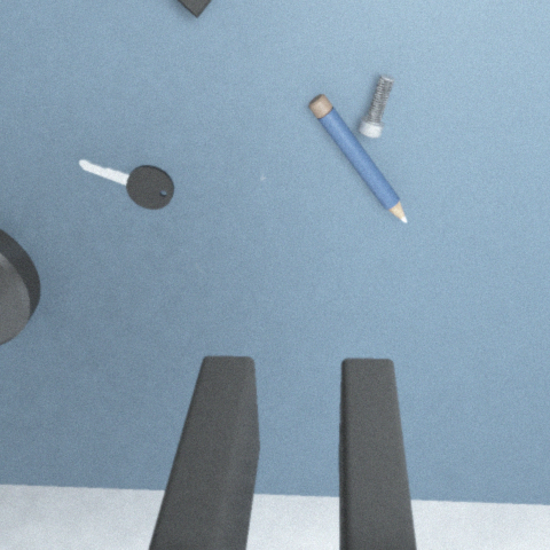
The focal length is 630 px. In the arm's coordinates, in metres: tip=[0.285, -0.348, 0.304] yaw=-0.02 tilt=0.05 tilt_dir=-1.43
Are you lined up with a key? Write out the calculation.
Key: pixel (139, 183)
Spot straight below the gripper: (318, 54)
Offset right in the picture ≈ -0.099 m
Offset up in the picture ≈ -0.069 m
Picture right, in the arm's axes = (cos(yaw), sin(yaw)) = (cos(-0.02), sin(-0.02)) = (1.000, -0.020)
Picture up, in the arm's axes = (-sin(yaw), cos(yaw)) = (0.020, 1.000)
Move = offset right * picture right + offset up * picture up = -0.099 * (1.000, -0.020) + (-0.069) * (0.020, 1.000) = (-0.100, -0.067) m
Goal = tip + move = (0.285, -0.348) + (-0.100, -0.067) = (0.185, -0.415) m
Distance to move = sqrt((-0.100)^2 + (-0.067)^2) = 0.120 m
Lined up (within 0.02 m)? 0.120 >= 0.02, so no
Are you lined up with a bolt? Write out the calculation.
Bolt: pixel (377, 108)
Spot straight below the gripper: (318, 54)
Offset right in the picture ≈ 0.029 m
Offset up in the picture ≈ -0.023 m
Picture right, in the arm's axes = (cos(yaw), sin(yaw)) = (cos(-0.02), sin(-0.02)) = (1.000, -0.020)
Picture up, in the arm's axes = (-sin(yaw), cos(yaw)) = (0.020, 1.000)
Move = offset right * picture right + offset up * picture up = 0.029 * (1.000, -0.020) + (-0.023) * (0.020, 1.000) = (0.029, -0.024) m
Goal = tip + move = (0.285, -0.348) + (0.029, -0.024) = (0.314, -0.372) m
Distance to move = sqrt(0.029^2 + (-0.024)^2) = 0.038 m
Lined up (within 0.02 m)? 0.038 >= 0.02, so no
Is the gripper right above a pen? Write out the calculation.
Pen: pixel (355, 154)
Spot straight below the gripper: (318, 54)
Offset right in the picture ≈ 0.020 m
Offset up in the picture ≈ -0.048 m
Picture right, in the arm's axes = (cos(yaw), sin(yaw)) = (cos(-0.02), sin(-0.02)) = (1.000, -0.020)
Picture up, in the arm's axes = (-sin(yaw), cos(yaw)) = (0.020, 1.000)
Move = offset right * picture right + offset up * picture up = 0.020 * (1.000, -0.020) + (-0.048) * (0.020, 1.000) = (0.019, -0.048) m
Goal = tip + move = (0.285, -0.348) + (0.019, -0.048) = (0.304, -0.396) m
Distance to move = sqrt(0.019^2 + (-0.048)^2) = 0.052 m
Lined up (within 0.02 m)? 0.052 >= 0.02, so no
